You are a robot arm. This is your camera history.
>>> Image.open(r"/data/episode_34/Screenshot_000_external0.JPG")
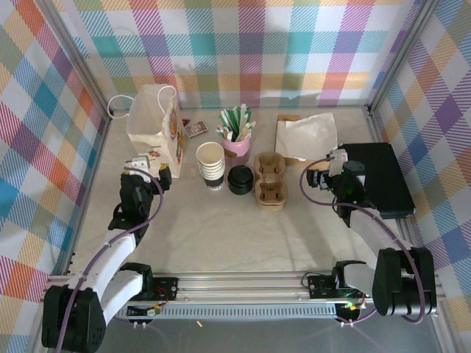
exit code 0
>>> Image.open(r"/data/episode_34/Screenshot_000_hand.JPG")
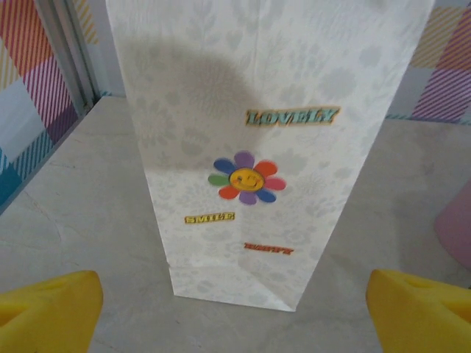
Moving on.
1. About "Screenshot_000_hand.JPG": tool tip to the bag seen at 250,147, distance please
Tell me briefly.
My estimate: 2.6in.
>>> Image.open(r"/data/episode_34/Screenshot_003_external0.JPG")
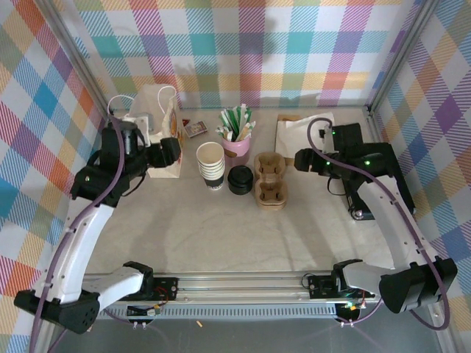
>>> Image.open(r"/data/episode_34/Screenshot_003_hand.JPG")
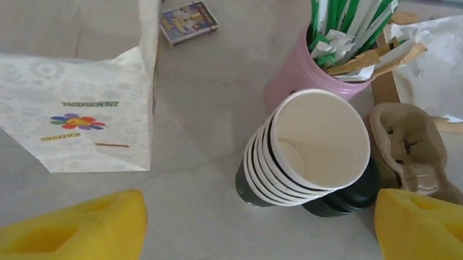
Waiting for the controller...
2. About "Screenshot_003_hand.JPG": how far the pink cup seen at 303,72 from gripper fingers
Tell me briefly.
About 11.7in from the pink cup seen at 303,72.
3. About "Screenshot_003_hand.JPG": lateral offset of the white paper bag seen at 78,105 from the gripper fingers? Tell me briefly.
Something like 5.0in left.
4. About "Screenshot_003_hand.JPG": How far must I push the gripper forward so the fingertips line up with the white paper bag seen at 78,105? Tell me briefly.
5.2in more.
